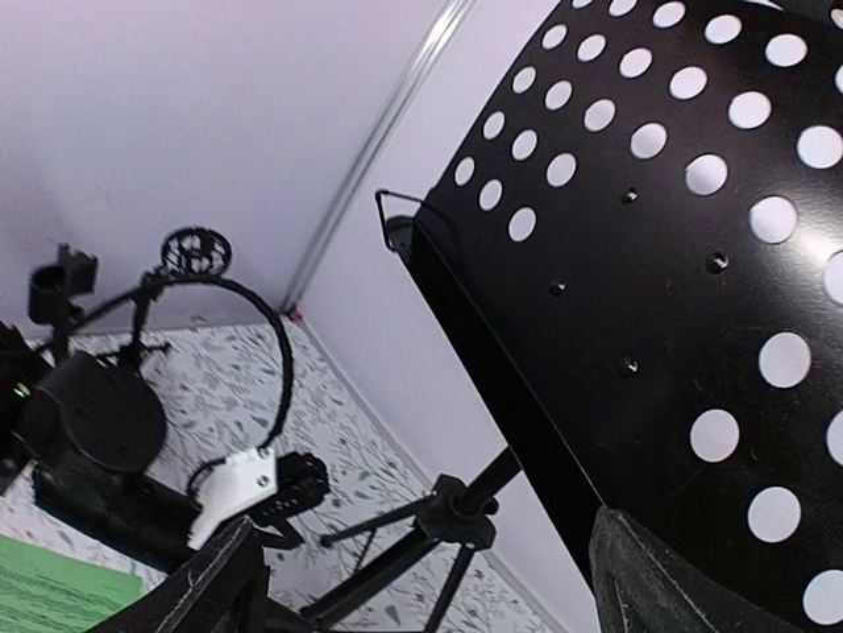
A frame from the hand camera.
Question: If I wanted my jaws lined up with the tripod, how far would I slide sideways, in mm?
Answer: 20mm to the right

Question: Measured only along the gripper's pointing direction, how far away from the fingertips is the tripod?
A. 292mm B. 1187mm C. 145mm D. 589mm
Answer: C

